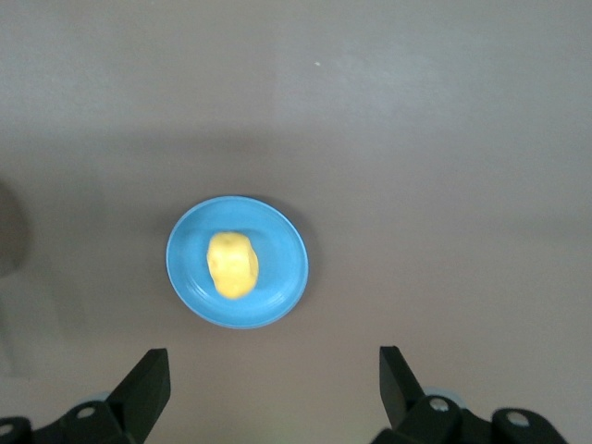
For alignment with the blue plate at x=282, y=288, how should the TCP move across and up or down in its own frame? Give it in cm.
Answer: Left 0.8 cm, down 7.2 cm
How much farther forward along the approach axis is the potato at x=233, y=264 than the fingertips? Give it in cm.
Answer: Roughly 29.4 cm
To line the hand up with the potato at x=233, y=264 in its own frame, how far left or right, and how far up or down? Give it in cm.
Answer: Left 6.9 cm, down 2.6 cm
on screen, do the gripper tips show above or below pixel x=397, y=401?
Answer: Above
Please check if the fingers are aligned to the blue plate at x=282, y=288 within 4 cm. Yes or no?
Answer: No
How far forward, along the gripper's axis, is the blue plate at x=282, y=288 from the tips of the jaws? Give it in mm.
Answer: Roughly 341 mm
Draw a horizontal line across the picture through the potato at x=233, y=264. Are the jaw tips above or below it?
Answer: Below
